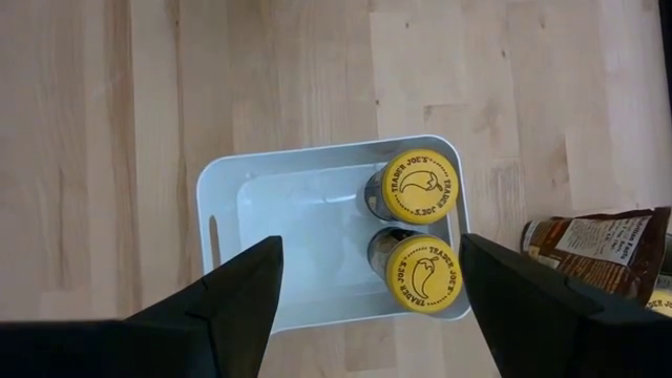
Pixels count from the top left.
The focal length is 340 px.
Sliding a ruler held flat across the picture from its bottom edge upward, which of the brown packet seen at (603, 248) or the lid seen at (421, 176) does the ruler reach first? The brown packet.
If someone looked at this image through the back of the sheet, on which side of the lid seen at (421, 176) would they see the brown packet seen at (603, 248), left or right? Left.
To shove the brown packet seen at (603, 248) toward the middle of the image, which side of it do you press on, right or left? Right.
